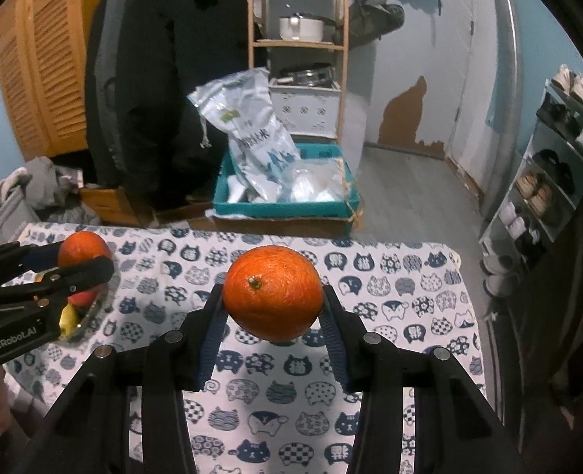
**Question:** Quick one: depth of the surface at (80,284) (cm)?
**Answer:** That's 10.0 cm.

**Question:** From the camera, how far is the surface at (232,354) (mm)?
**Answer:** The surface at (232,354) sits about 312 mm away.

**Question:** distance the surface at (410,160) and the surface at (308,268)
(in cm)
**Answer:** About 169.1 cm, straight-line.

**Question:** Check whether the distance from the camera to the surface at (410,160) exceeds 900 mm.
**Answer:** yes

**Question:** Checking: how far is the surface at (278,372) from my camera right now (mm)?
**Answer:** The depth is 300 mm.

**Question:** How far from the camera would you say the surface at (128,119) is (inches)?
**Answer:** That's 18.0 in.

